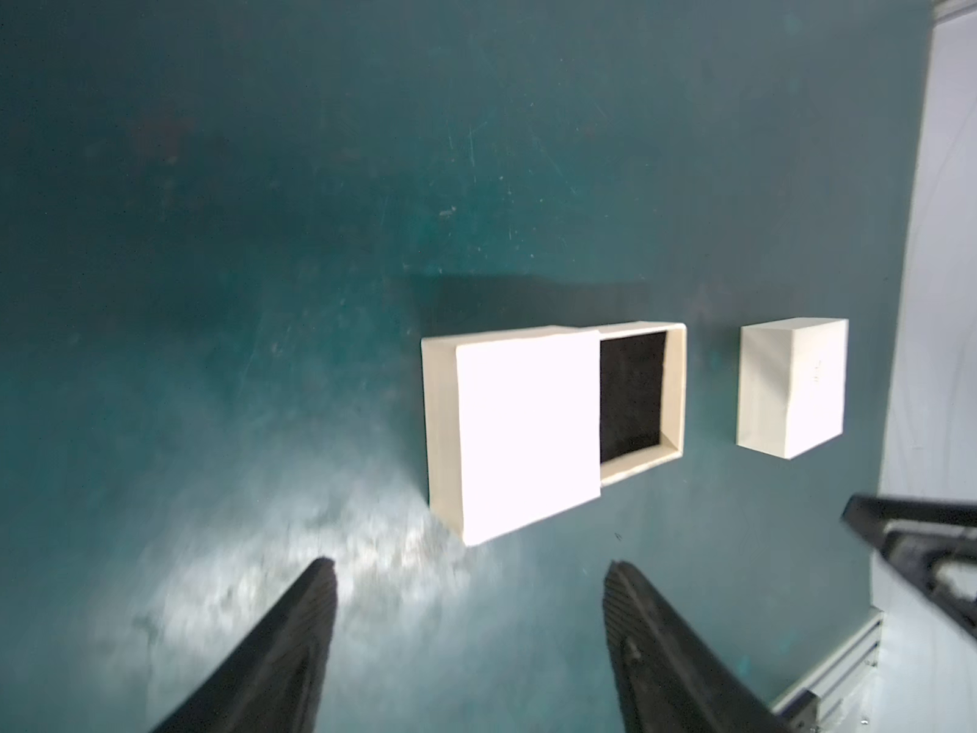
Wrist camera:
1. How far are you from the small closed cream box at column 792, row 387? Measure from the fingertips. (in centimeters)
about 31 cm
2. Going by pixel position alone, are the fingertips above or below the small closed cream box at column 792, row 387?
below
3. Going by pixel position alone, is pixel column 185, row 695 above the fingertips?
no
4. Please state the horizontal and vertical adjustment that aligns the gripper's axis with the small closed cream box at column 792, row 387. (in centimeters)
23 cm right, 6 cm down
